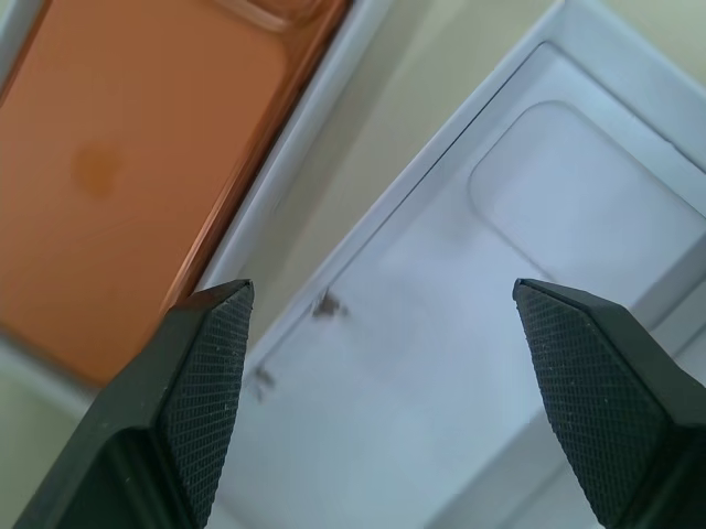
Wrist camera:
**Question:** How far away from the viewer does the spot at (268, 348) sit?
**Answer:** I'd estimate 0.153 metres.

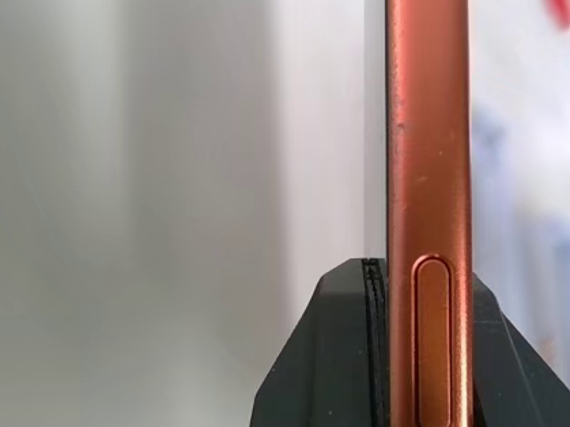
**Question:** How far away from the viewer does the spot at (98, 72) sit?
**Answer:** I'd estimate 0.144 metres.

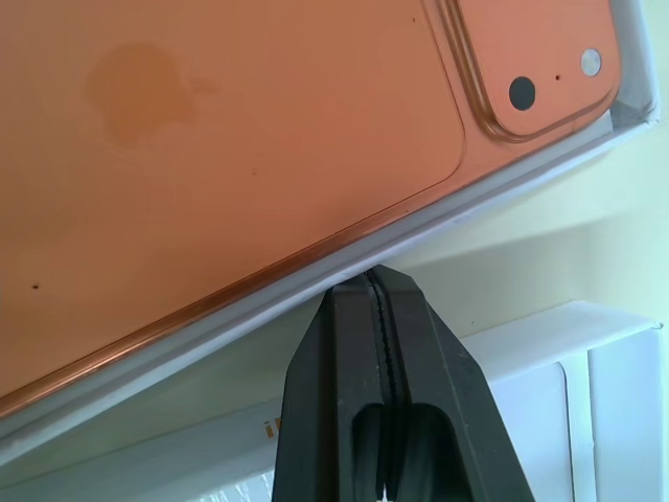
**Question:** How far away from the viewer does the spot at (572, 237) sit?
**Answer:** I'd estimate 0.115 metres.

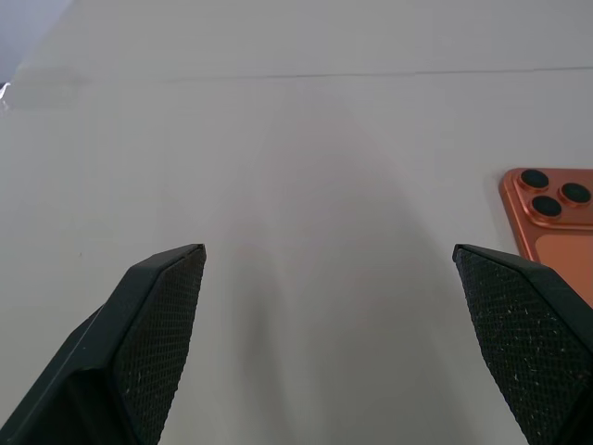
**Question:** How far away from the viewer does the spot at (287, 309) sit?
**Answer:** I'd estimate 0.159 metres.

